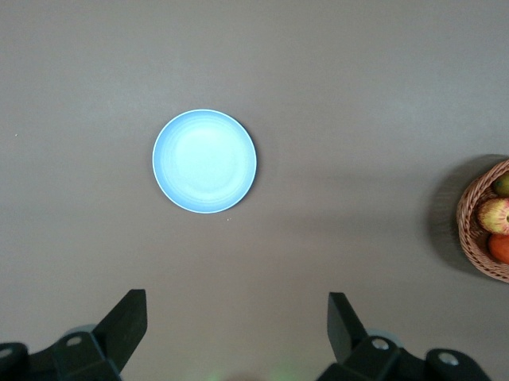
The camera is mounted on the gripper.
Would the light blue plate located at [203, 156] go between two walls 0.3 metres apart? yes
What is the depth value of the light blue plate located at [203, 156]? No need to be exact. ~61 centimetres
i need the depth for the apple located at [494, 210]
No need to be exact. ~55 centimetres
